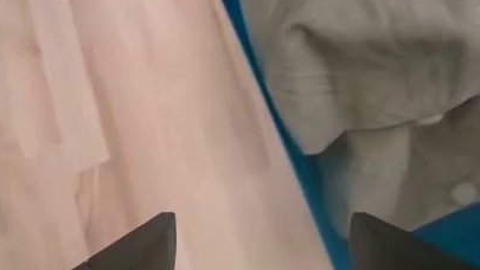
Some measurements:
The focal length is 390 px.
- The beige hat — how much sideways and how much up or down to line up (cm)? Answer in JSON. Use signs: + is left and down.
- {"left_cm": -9.8, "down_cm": -2.6}
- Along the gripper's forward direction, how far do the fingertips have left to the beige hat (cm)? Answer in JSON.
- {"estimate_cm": 12.1}
